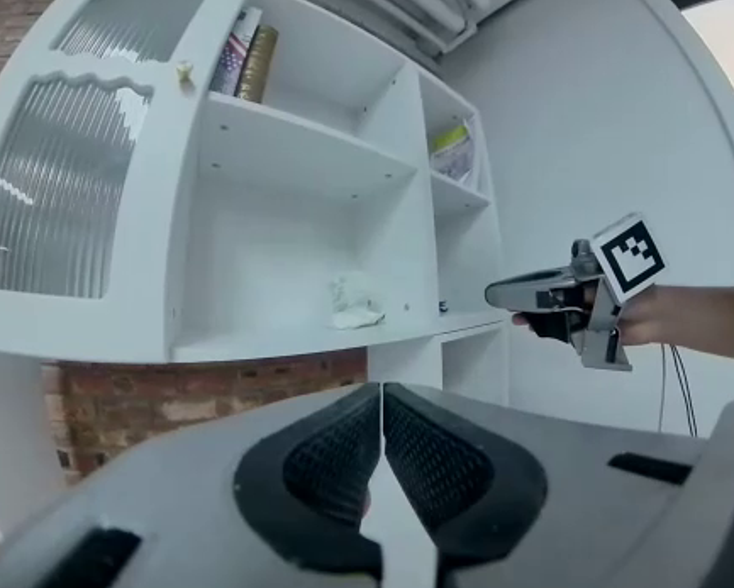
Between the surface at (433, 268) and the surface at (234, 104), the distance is forty-two centimetres.
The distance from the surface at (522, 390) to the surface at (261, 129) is one hundred seven centimetres.
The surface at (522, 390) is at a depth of eighty-three centimetres.
